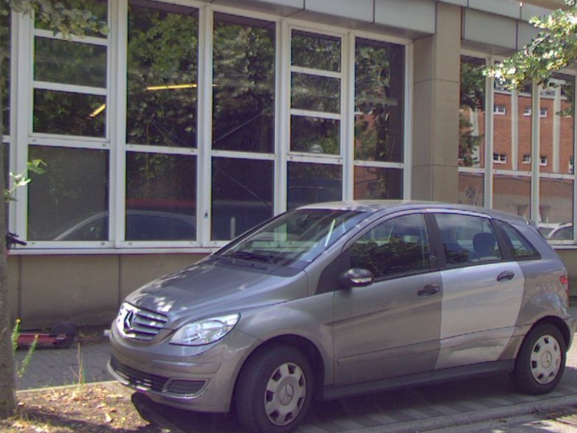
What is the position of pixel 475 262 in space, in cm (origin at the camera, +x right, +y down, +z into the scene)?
(154, 37, 601)

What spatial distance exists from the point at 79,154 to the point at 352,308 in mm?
4705

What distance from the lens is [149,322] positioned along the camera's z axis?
4918 mm

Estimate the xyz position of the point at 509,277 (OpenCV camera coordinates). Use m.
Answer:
(1.87, 0.50, 6.17)

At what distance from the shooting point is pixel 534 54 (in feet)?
31.4

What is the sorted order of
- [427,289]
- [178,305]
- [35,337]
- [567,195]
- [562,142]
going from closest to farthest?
[178,305] → [427,289] → [35,337] → [567,195] → [562,142]

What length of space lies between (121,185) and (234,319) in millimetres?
4614

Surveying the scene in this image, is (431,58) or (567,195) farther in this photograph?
(567,195)

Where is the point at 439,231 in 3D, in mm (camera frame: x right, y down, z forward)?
(1604, 154, 7758)

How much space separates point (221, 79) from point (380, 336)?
7.54 m

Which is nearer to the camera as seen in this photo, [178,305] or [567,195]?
[178,305]

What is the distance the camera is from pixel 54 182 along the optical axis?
8.48 metres

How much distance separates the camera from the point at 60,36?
219 inches

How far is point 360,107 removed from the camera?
2469 centimetres

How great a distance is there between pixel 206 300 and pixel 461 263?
7.24 feet

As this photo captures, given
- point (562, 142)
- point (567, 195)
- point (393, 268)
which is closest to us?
point (393, 268)

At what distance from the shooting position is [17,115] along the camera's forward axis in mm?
8087

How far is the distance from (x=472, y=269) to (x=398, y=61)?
607 centimetres

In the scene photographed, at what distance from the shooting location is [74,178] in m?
8.58

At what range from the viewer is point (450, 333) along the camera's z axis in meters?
5.77

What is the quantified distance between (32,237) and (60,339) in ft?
4.23

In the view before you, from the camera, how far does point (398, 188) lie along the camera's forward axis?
36.9 ft

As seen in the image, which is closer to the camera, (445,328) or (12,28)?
(445,328)
